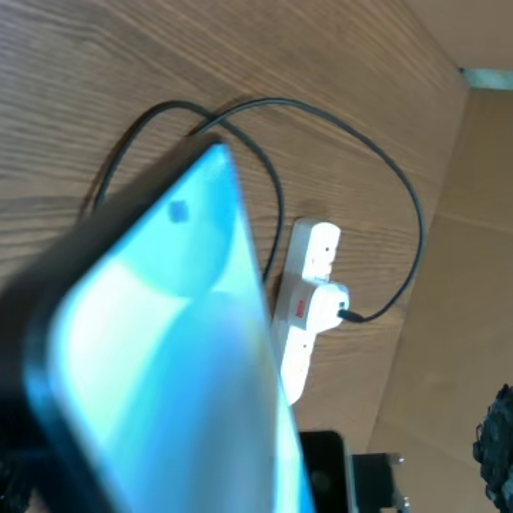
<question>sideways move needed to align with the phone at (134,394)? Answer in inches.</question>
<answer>0.6 inches to the left</answer>
